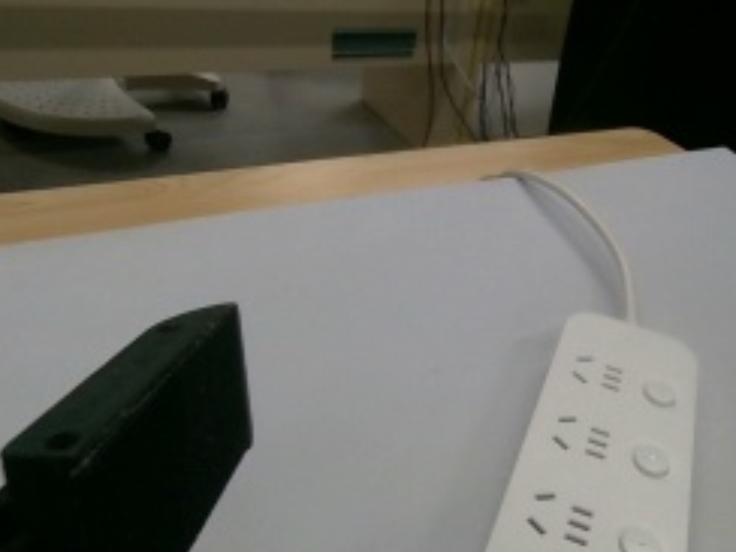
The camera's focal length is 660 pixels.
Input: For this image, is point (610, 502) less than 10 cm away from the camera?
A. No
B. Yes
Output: A. No
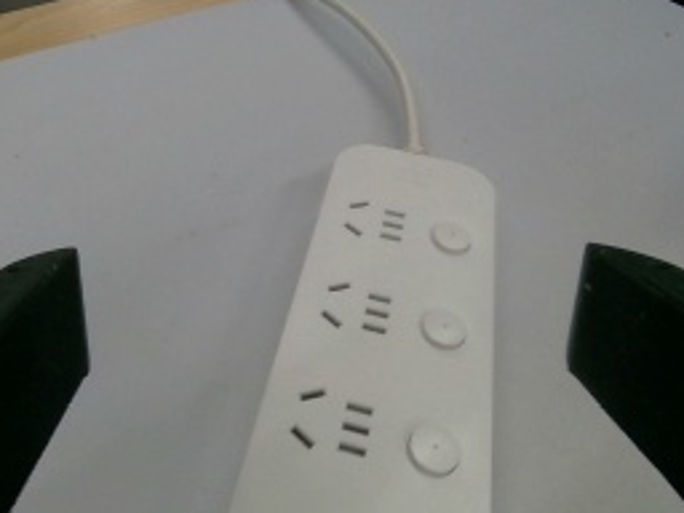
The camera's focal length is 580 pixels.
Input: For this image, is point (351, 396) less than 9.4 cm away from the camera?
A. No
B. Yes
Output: A. No
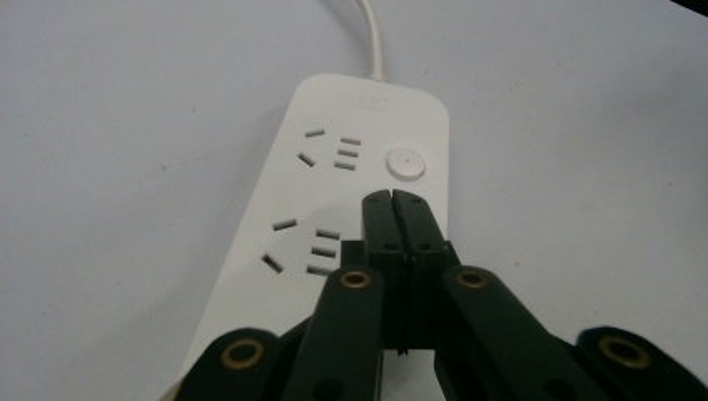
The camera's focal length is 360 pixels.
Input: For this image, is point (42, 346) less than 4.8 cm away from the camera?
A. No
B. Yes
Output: A. No
